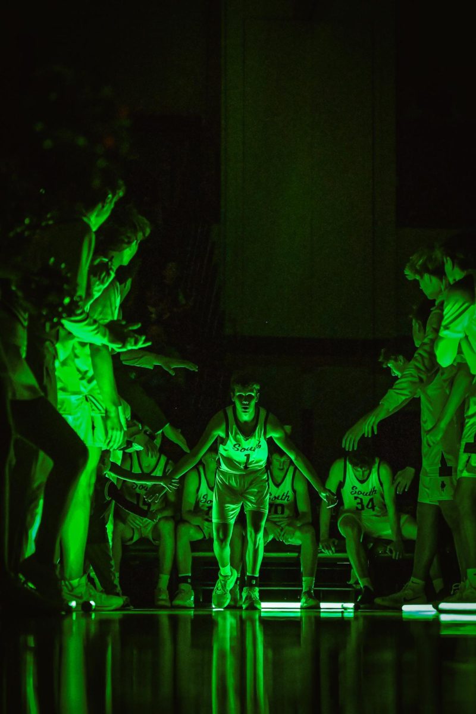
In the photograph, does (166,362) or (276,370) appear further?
(276,370)

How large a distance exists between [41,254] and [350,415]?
15.6 metres

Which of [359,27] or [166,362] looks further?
[359,27]

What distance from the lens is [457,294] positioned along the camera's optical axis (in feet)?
35.5

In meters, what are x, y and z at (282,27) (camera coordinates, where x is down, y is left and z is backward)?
(-4.35, -0.59, -26.62)

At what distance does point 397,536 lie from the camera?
1595 centimetres

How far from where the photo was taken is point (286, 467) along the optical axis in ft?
55.4

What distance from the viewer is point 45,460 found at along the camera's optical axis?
31.8ft

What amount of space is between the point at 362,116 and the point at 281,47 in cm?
141

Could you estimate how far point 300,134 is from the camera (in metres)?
26.4

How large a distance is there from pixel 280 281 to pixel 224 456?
34.6 ft

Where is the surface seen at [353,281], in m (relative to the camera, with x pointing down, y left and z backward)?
(-0.97, -1.48, -25.85)

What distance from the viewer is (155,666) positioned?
4346mm

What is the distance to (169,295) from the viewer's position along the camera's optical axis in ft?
72.4

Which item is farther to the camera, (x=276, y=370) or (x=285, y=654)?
(x=276, y=370)

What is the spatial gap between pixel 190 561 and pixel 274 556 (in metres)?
0.77

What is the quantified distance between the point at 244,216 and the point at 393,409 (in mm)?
13571

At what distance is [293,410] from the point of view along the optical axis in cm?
2514

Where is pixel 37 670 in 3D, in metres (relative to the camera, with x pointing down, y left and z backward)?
(0.64, 0.41, -4.10)

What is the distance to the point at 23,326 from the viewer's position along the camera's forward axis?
8981 millimetres

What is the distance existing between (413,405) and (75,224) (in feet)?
45.8

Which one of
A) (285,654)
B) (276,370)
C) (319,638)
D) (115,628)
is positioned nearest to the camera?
(285,654)

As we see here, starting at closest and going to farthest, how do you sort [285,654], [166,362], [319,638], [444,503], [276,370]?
1. [285,654]
2. [319,638]
3. [444,503]
4. [166,362]
5. [276,370]
